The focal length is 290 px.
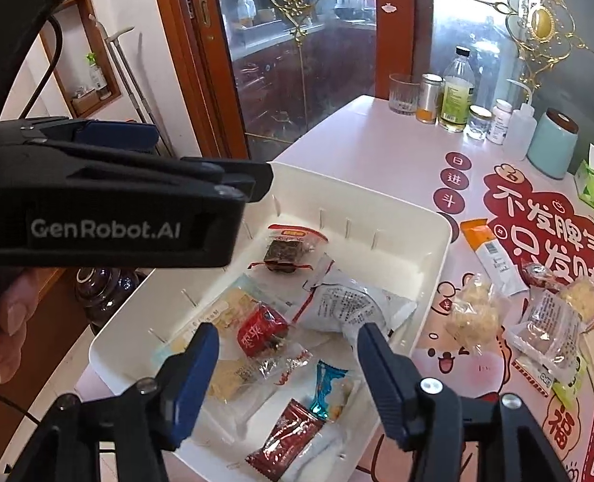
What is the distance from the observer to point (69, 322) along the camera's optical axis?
1.001 m

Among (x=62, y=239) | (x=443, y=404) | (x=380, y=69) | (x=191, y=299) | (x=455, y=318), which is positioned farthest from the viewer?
(x=380, y=69)

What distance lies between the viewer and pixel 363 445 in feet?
0.516

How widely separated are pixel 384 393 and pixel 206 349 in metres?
0.066

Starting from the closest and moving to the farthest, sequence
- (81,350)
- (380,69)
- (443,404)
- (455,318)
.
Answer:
(443,404)
(455,318)
(380,69)
(81,350)

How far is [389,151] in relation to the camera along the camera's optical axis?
1.685ft

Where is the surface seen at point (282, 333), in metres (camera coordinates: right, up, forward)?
(-0.013, -0.082, 0.249)

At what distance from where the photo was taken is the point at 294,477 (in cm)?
19.3

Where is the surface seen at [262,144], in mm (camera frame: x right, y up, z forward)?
(-139, 395, 1146)

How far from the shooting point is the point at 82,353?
1.036 m

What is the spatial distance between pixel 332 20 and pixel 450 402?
0.856m

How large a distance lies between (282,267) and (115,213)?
0.290 m

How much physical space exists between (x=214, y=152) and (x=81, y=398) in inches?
45.12

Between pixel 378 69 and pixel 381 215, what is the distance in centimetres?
52.3

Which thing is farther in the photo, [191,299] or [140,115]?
[140,115]

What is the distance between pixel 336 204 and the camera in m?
0.352

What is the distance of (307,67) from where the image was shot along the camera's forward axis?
0.781 metres

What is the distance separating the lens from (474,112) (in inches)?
20.26

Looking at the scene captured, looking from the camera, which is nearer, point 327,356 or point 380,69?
point 327,356

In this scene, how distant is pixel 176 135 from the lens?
1.283 metres

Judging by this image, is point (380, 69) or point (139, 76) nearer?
point (380, 69)

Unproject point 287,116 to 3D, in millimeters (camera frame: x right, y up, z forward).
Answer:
(-30, 443, 974)
